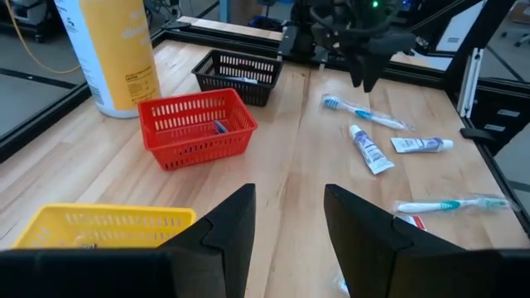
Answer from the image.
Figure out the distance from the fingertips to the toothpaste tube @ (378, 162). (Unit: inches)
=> 14 in.
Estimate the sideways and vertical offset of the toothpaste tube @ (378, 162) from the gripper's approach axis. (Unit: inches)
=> Right 6 in and down 4 in.
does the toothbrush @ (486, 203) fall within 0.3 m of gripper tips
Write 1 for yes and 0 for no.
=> 0
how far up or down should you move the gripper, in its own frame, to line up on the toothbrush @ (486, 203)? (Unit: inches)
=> Down 6 in.
